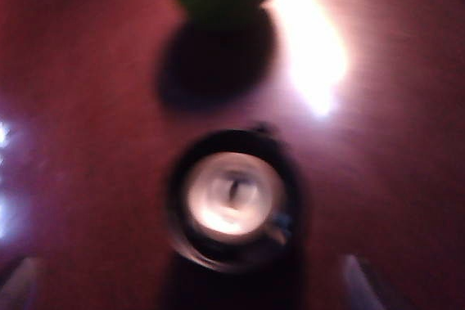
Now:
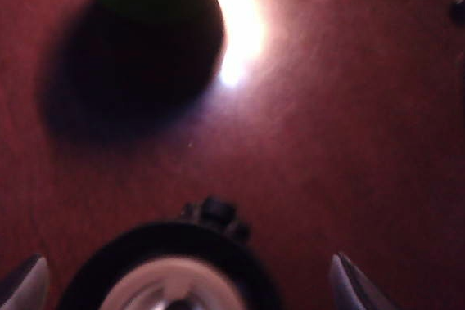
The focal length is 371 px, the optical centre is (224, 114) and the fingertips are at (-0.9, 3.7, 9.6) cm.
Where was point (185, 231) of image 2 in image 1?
[242, 137]
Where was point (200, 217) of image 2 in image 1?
[252, 129]
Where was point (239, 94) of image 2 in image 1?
[289, 72]
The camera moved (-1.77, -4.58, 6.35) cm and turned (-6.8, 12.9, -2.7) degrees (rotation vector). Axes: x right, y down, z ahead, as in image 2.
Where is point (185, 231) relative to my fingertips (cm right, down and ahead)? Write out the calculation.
Same point in image 1: (242, 137)
Lens distortion: small
Corrected for the turn = (242, 137) rotated by (6.8, -12.9, 2.7) degrees = (158, 92)
Shift in y = 92 - 231 = -139 px
Pixels from centre = 92 - 114 = -22 px
Depth = (focal length * move down - pixels from centre * move ahead) / shift = (371 * (-4.58) - (-22) * 6.35) / (-139) = (-1699.18 - (-139.7)) / (-139) = -1559.48 / (-139) = 11.2 cm
Right of the camera = (x - centre x) * depth / focal length = (185 - 224) * 11.2 / 371 = -1.2 cm
Down from the camera = (y - centre y) * depth / focal length = (231 - 114) * 11.2 / 371 = 3.5 cm
Offset = (right, down, depth) - fingertips = (-1.2, 3.5, 11.2) - (-0.9, 3.7, 9.6) = (-0.3, -0.2, 1.6) cm
Between the fingers? maybe
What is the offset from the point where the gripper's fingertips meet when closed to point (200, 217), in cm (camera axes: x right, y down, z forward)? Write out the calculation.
Same point in image 1: (252, 129)
Lens distortion: small
Corrected for the turn = (252, 129) rotated by (6.8, -12.9, 2.7) degrees = (168, 84)
Shift in y = 84 - 217 = -133 px
Pixels from centre = 84 - 114 = -30 px
Depth = (focal length * move down - pixels from centre * move ahead) / shift = (371 * (-4.58) - (-30) * 6.35) / (-133) = (-1699.18 - (-190.5)) / (-133) = -1508.68 / (-133) = 11.3 cm
Right of the camera = (x - centre x) * depth / focal length = (200 - 224) * 11.3 / 371 = -0.7 cm
Down from the camera = (y - centre y) * depth / focal length = (217 - 114) * 11.3 / 371 = 3.1 cm
Offset = (right, down, depth) - fingertips = (-0.7, 3.1, 11.3) - (-0.9, 3.7, 9.6) = (0.2, -0.6, 1.7) cm
Between the fingers? no
